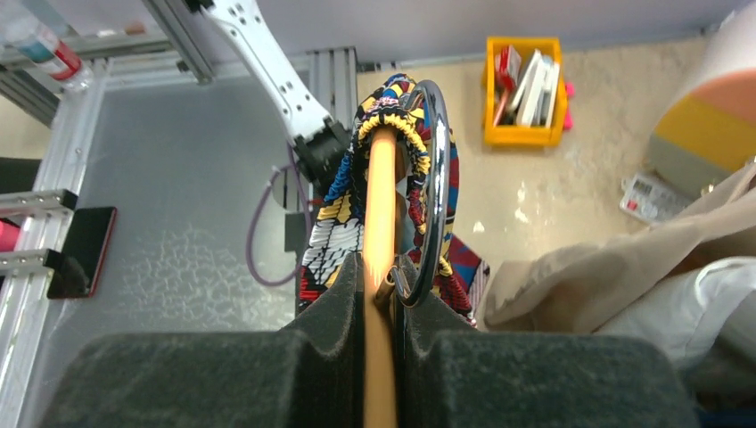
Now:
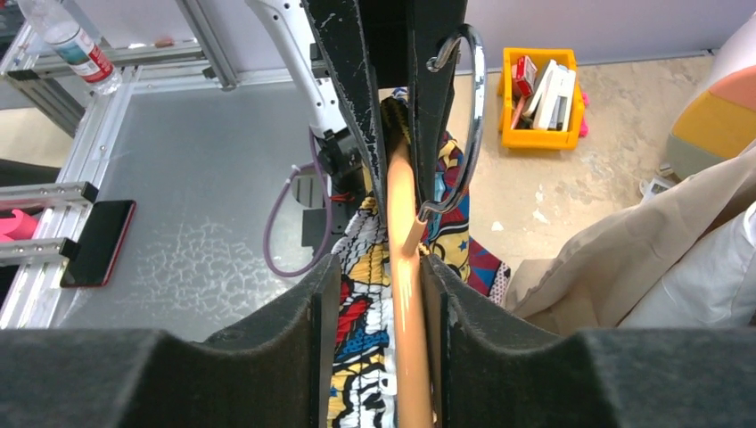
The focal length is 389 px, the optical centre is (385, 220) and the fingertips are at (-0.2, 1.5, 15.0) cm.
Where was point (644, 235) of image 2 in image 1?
[607, 273]
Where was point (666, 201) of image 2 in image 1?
[626, 249]
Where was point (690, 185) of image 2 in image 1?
[648, 238]
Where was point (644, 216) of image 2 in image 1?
[606, 257]
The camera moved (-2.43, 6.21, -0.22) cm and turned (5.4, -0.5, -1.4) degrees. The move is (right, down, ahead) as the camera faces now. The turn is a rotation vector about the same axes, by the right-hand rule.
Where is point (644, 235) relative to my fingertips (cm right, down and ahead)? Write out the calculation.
In image 1: (607, 273)
Lens distortion: small
Without the rotation = (607, 273) rotated by (-5.4, 0.5, 1.4) degrees = (614, 317)
Shift in y = 317 - 235 = 82 px
Pixels from centre = 317 - 220 = 97 px
Depth = (focal length * move down - pixels from centre * move ahead) / shift = (389 * 6.21 - 97 * (-0.22)) / 82 = (2415.69 - (-21.34)) / 82 = 2437.03 / 82 = 29.7 cm
Right of the camera: about 20.0 cm
Down from the camera: about 1.2 cm
Offset = (right, down, depth) - fingertips = (20.0, 1.2, 29.7) - (-0.2, 1.5, 15.0) = (20.2, -0.3, 14.7) cm
Between the fingers? no
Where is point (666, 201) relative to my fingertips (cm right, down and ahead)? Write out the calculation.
In image 1: (626, 249)
Lens distortion: small
Without the rotation = (626, 249) rotated by (-5.4, 0.5, 1.4) degrees = (632, 293)
Shift in y = 293 - 201 = 92 px
Pixels from centre = 293 - 220 = 73 px
Depth = (focal length * move down - pixels from centre * move ahead) / shift = (389 * 6.21 - 73 * (-0.22)) / 92 = (2415.69 - (-16.06)) / 92 = 2431.75 / 92 = 26.4 cm
Right of the camera: about 19.3 cm
Down from the camera: about -1.3 cm
Offset = (right, down, depth) - fingertips = (19.3, -1.3, 26.4) - (-0.2, 1.5, 15.0) = (19.5, -2.8, 11.4) cm
Between the fingers? no
